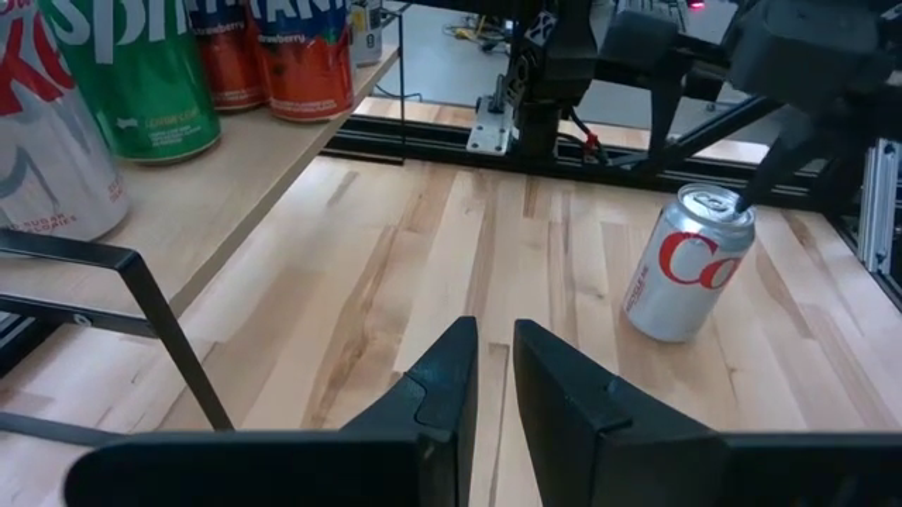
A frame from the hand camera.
Report the point-to-point distance between the red can located at [302, 26] and the silver cola can located at [702, 237]. Round it. Answer: ~30 centimeters
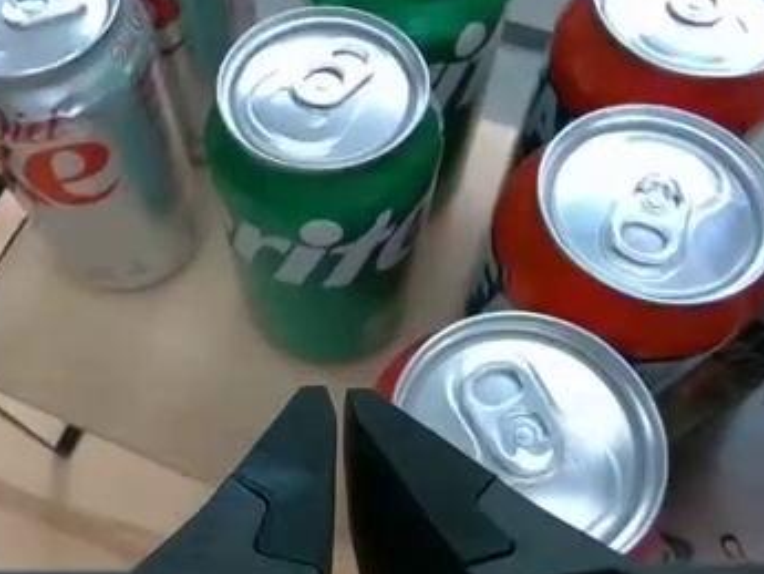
Report the point-to-point distance between the silver can located at [517, 384] and the green can located at [324, 120]. Round it. Answer: ~8 centimeters
